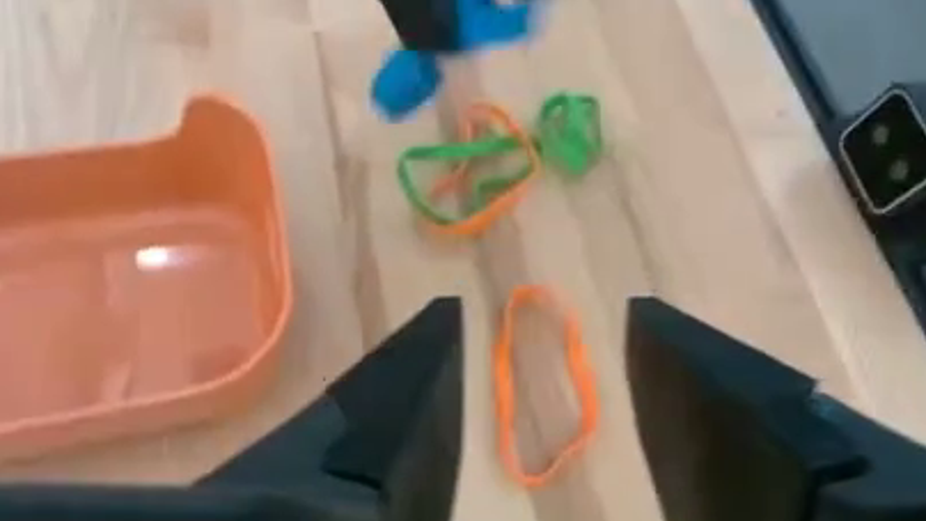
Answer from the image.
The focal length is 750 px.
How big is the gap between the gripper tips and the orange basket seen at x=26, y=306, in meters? 0.226 m
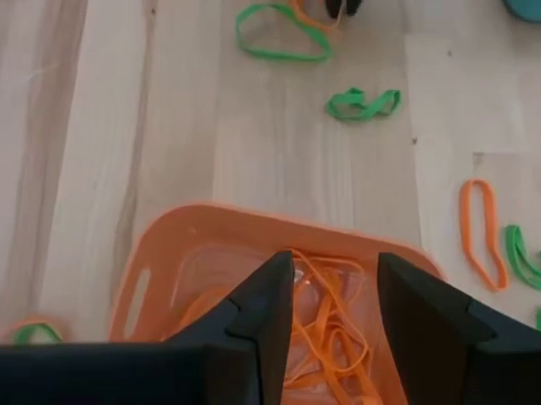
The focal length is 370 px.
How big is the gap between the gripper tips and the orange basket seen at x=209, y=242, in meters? 0.132 m
